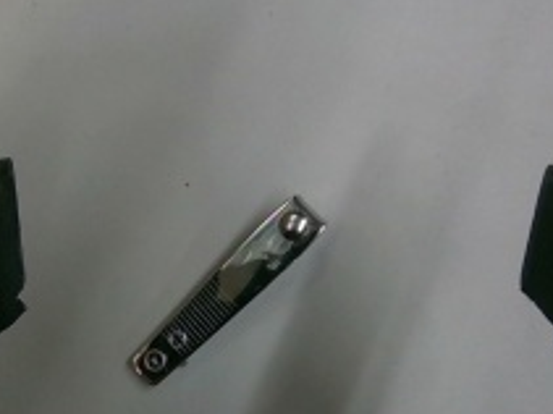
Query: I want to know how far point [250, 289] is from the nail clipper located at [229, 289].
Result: 0.5 centimeters
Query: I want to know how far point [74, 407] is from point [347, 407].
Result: 6.6 centimeters
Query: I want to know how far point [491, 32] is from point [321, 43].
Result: 5.0 centimeters
